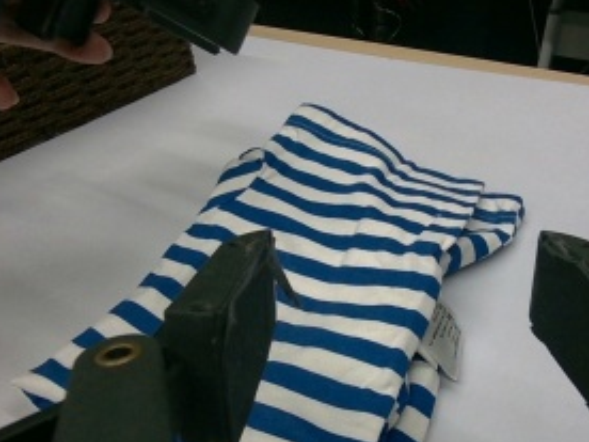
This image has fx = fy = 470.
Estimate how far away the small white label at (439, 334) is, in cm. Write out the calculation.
True span ~ 2.7 cm
Edge pixels: (439, 302), (439, 368)
Apparent span = 368 - 302 = 66 px
Depth = focal length * true span / apparent span = 470 * 2.7 / 66 = 19.2 cm
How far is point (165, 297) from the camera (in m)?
0.212
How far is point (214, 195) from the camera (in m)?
0.254
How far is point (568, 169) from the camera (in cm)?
30.8
